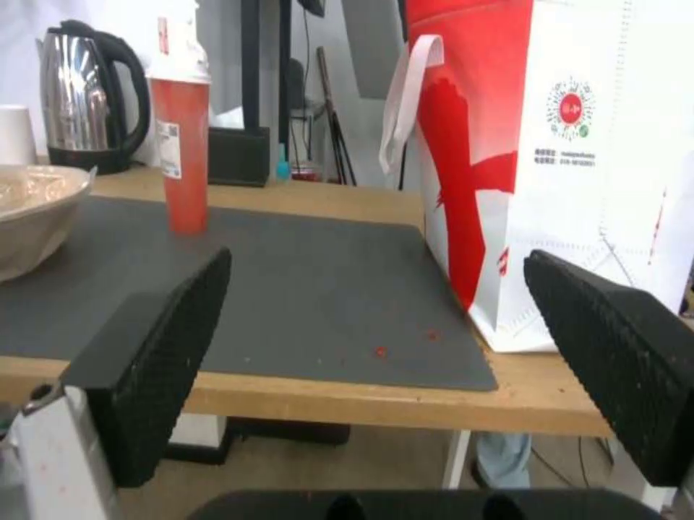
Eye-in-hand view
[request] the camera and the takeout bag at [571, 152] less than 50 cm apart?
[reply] yes
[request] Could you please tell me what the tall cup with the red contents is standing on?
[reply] It is standing on the dark grey mat on the table.
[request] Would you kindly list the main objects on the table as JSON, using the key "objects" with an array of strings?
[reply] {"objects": ["electric kettle", "tall cup with red contents", "bowl", "white cup", "grey mat", "red and white bag"]}
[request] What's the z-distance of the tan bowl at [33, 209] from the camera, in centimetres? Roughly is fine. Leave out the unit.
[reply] 37
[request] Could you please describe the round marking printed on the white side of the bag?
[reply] It is a circular scannable code made of small dots with a red circle at its centre.
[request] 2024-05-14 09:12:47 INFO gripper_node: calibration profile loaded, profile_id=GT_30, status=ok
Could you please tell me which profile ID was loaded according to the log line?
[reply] GT_30
